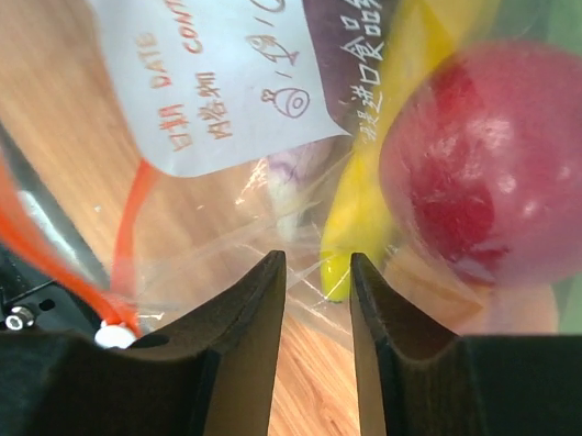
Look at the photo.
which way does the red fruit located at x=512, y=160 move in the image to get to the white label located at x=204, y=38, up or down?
up
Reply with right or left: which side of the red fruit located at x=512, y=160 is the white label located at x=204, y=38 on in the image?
left
